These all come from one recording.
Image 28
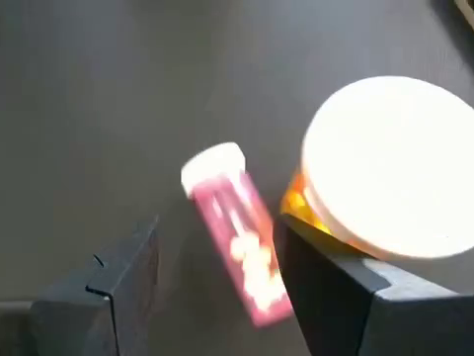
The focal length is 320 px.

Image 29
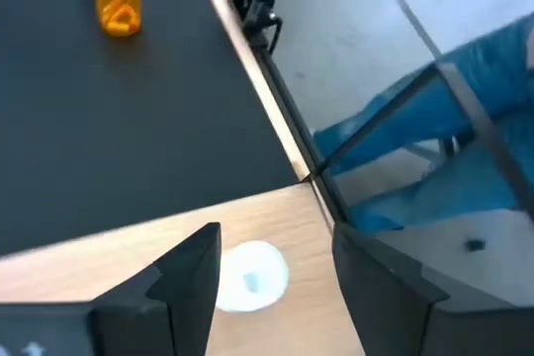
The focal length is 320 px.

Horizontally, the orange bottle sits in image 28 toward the right.
